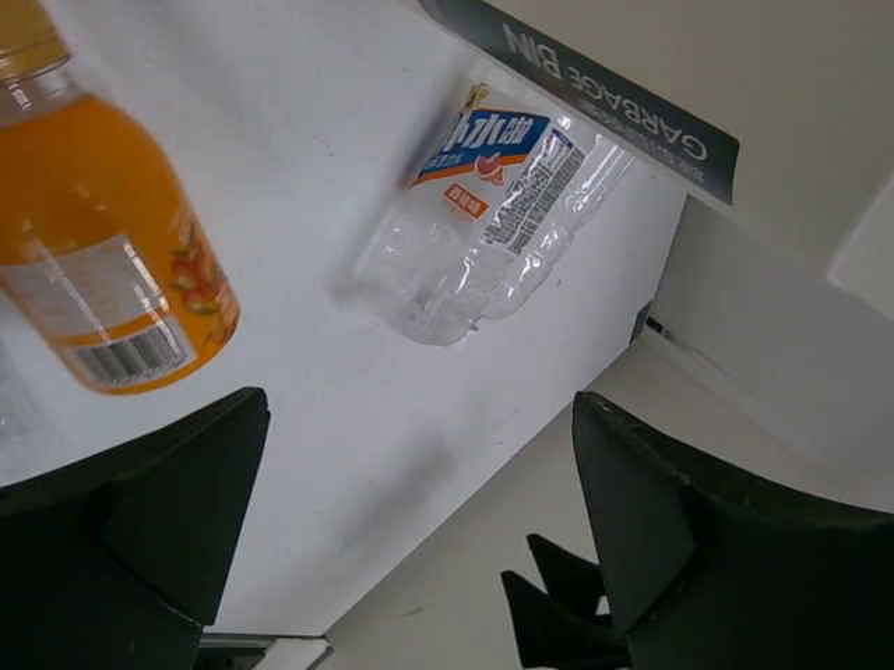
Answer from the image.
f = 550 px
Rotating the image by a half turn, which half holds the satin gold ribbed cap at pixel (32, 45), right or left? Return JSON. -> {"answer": "right"}
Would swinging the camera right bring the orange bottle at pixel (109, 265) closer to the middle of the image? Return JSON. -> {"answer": "no"}
